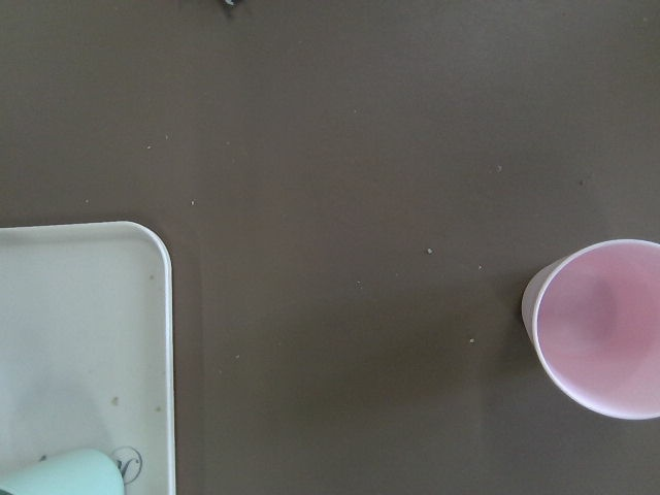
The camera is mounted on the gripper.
> Given 400 millimetres, is the spot at pixel (377, 114) nearer the camera than that? Write 1 for yes and 0 for no.
1
> How far into the scene is the spot at pixel (14, 162), counting from the camera?
362 millimetres
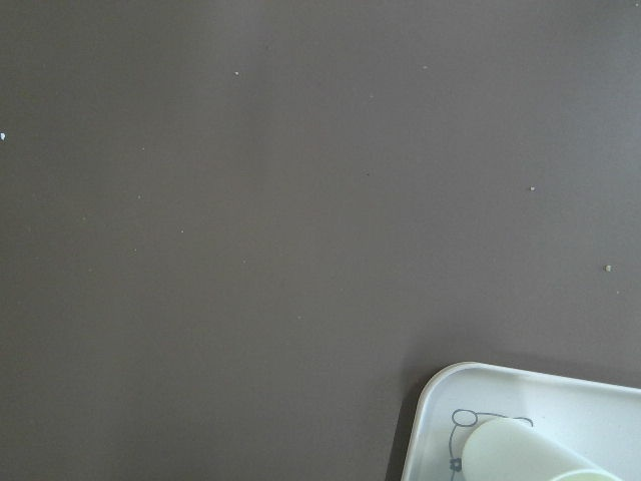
> Given 400 millimetres, is the spot at pixel (4, 224) nearer the camera than that? Write 1 for yes and 0 for no.
1
> How far into the scene is the spot at pixel (357, 189), counting from the camera?
296 millimetres
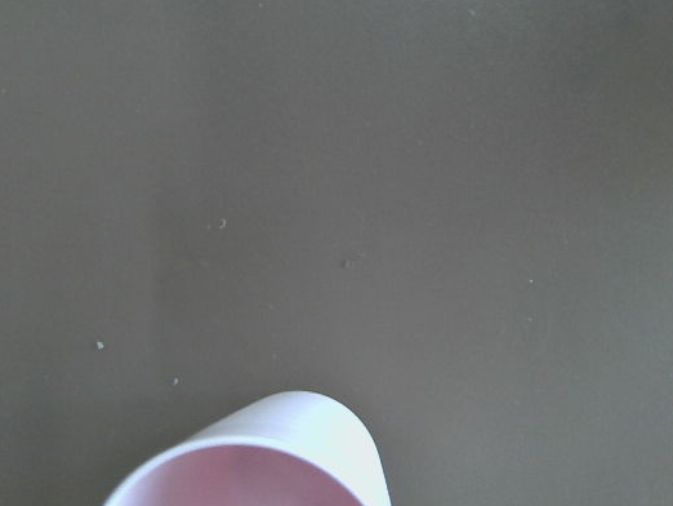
> Given 290 millimetres, is the spot at pixel (243, 1) nearer the camera than that? Write 1 for yes and 0 for no.
1
> How far into the scene is the spot at pixel (512, 41), counting from the camera?
214 millimetres
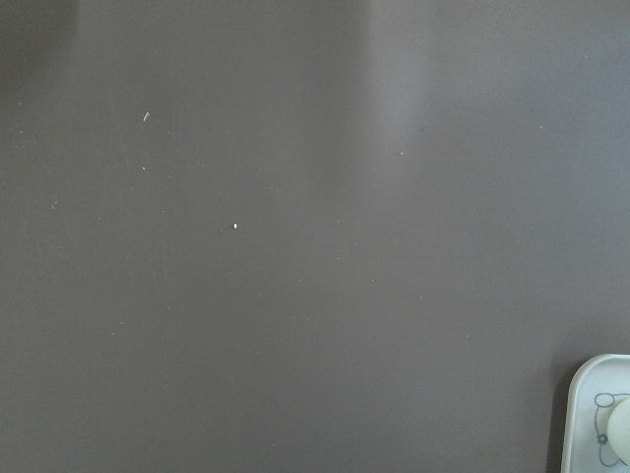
> Given 730 millimetres, is the spot at pixel (30, 87) nearer the camera than that? Write 1 for yes and 0 for no.
1
> How far into the scene is the spot at pixel (279, 147), counting from the camera?
343 millimetres
